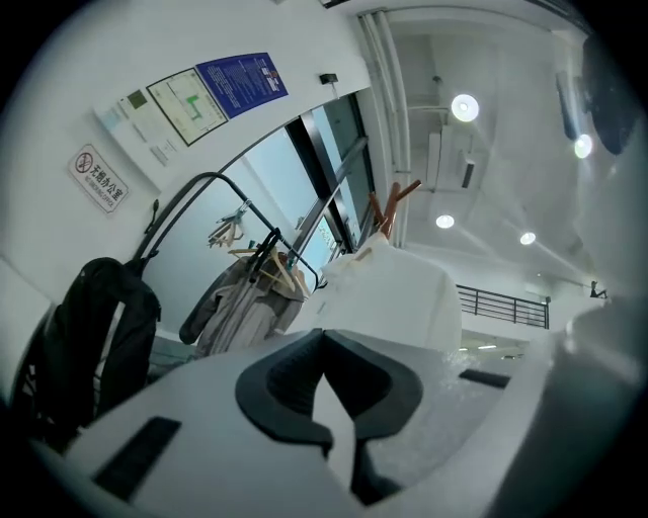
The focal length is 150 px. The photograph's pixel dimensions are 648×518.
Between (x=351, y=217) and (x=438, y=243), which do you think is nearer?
(x=351, y=217)

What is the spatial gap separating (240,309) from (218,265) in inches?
11.58

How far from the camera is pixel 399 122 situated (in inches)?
85.04

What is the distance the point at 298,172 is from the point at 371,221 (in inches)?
107.09

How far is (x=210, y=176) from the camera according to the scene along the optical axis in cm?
46.7

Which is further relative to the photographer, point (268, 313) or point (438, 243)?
point (438, 243)

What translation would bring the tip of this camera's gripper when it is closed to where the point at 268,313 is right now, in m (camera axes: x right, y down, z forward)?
(-0.278, 0.234, 0.606)

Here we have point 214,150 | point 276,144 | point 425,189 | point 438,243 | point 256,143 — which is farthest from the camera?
point 438,243

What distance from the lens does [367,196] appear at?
3.522m

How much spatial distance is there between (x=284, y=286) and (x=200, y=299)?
1.544 feet

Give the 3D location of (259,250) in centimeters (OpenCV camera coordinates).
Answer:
(-31.9, -2.8, 74.1)

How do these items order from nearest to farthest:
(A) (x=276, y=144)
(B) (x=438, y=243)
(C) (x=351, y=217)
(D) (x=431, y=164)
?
(A) (x=276, y=144), (C) (x=351, y=217), (D) (x=431, y=164), (B) (x=438, y=243)

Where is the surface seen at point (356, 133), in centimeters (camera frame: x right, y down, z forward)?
(64.5, -233.2, 240.1)

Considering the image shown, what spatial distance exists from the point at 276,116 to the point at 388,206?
77.1cm

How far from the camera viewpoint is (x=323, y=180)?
1572 millimetres

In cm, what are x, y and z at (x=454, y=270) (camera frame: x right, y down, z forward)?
(421.0, 47.2, 401.7)

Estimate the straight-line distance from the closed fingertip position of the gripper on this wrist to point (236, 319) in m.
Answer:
0.778

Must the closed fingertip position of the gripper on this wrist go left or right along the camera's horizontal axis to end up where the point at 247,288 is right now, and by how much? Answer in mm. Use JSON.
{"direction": "left", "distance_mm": 400}

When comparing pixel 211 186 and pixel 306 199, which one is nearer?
pixel 211 186

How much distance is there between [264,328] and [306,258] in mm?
1048

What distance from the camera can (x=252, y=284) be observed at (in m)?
0.754

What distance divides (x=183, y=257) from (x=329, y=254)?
1727mm

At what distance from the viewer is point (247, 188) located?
3.138ft

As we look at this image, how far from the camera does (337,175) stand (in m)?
1.857

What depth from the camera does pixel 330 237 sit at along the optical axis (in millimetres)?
2085

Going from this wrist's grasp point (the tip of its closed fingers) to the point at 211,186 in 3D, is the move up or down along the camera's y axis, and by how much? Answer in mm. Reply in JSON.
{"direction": "up", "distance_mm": 414}

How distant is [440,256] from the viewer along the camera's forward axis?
4478mm
